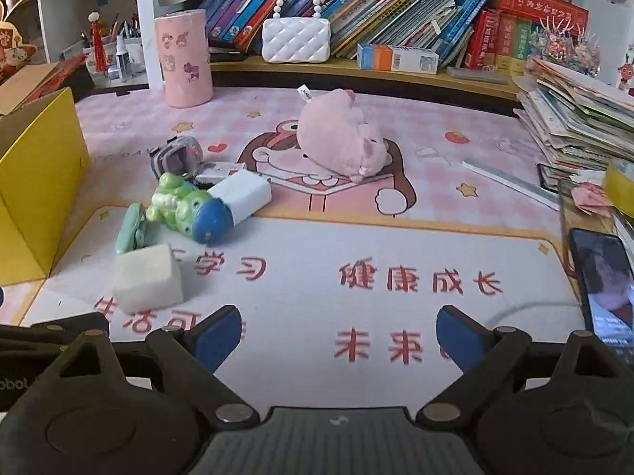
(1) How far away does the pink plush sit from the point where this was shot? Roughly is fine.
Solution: 14 in
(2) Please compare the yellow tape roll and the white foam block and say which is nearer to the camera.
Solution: the white foam block
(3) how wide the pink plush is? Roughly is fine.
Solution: 3 in
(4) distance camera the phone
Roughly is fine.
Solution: 10 in
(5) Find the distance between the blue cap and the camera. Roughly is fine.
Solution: 11 in
